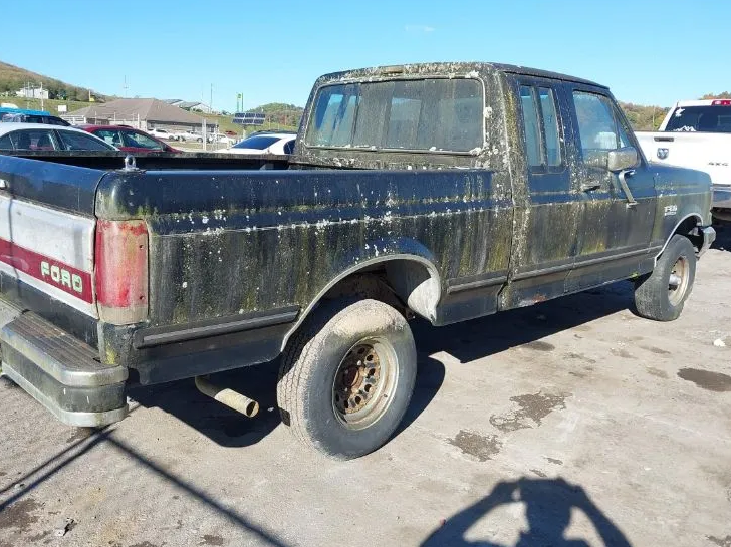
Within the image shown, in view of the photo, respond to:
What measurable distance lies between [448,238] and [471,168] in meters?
0.58

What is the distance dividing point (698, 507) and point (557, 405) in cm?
121

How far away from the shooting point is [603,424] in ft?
13.9

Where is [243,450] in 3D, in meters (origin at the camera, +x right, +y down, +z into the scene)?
(-0.66, 0.96, 3.68)

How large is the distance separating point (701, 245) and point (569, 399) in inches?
116

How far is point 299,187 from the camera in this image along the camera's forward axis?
2945 mm

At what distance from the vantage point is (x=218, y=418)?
13.3ft

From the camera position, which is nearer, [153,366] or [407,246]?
[153,366]

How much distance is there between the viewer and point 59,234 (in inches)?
106

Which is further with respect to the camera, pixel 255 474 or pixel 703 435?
pixel 703 435

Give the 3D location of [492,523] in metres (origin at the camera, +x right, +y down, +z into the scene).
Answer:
(0.58, 1.14, 3.12)

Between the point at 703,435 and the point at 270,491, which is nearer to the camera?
the point at 270,491

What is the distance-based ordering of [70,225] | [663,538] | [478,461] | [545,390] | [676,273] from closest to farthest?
[70,225], [663,538], [478,461], [545,390], [676,273]

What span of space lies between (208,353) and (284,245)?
1.83ft

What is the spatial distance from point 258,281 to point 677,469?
99.5 inches

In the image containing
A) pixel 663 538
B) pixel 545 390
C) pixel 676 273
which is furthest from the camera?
pixel 676 273

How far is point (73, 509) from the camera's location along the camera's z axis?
3044 millimetres

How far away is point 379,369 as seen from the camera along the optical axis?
370 cm

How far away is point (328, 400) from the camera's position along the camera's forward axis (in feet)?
11.0

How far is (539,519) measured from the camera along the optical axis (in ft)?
10.4

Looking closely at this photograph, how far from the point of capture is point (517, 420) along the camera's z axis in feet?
13.9

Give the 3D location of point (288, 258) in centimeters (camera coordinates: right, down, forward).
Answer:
(-33, -7, 292)

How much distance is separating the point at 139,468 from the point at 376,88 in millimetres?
2888
